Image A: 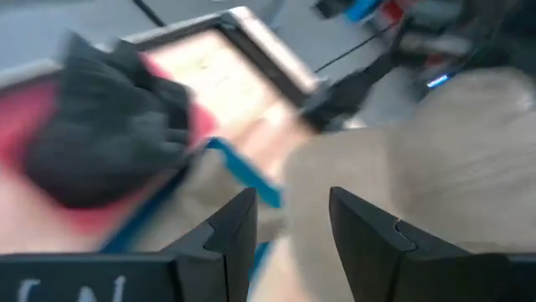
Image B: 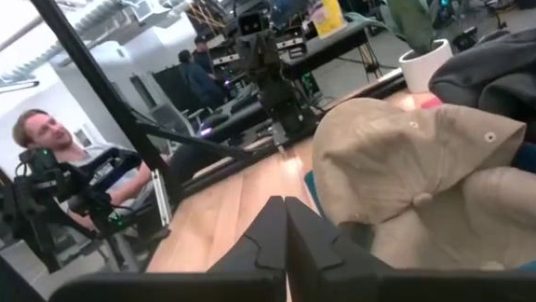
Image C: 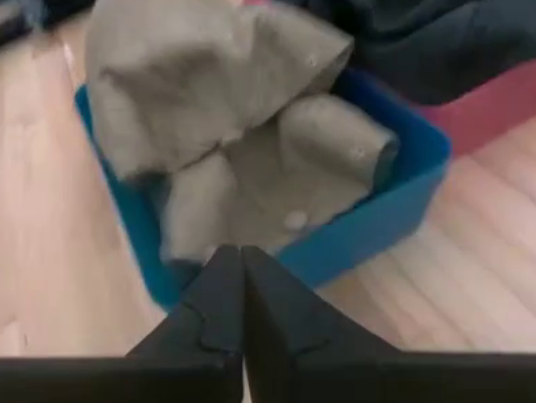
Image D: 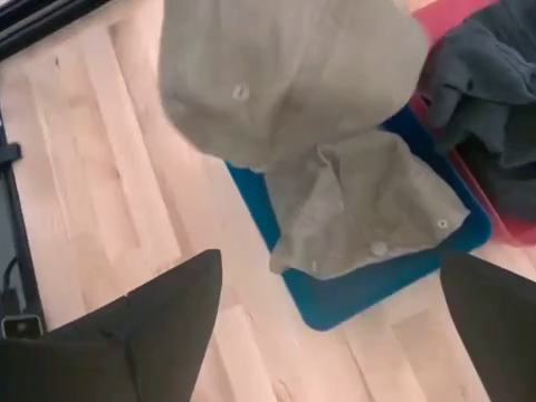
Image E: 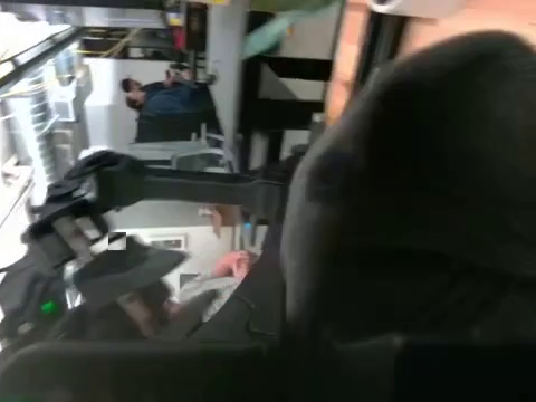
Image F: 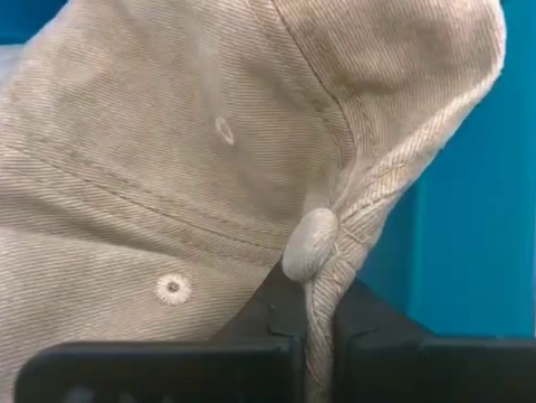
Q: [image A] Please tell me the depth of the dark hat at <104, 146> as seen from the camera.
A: The depth is 0.309 metres.
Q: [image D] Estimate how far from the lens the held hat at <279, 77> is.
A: That's 0.185 metres.
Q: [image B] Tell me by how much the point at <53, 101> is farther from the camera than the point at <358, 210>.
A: 4.142 metres farther.
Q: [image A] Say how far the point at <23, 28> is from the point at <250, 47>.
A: approx 1.362 metres
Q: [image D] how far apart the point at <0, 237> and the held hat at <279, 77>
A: It's about 0.501 metres.
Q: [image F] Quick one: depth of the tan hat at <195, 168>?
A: Approximately 0.113 metres.
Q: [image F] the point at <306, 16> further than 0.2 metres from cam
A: Nope
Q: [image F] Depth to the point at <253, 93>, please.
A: 0.100 metres, roughly.
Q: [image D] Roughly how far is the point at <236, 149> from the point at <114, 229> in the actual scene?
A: roughly 0.305 metres
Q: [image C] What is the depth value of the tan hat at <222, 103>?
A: Depth: 0.292 metres.
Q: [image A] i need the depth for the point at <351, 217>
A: Looks like 0.081 metres.
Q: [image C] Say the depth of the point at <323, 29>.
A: Depth: 0.294 metres.
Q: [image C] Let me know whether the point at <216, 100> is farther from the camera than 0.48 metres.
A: Nope
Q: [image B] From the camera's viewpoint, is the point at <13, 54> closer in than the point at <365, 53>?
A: Nope
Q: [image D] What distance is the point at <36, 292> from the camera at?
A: 0.482 metres from the camera.
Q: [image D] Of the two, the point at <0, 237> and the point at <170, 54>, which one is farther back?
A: The point at <0, 237> lies farther out.
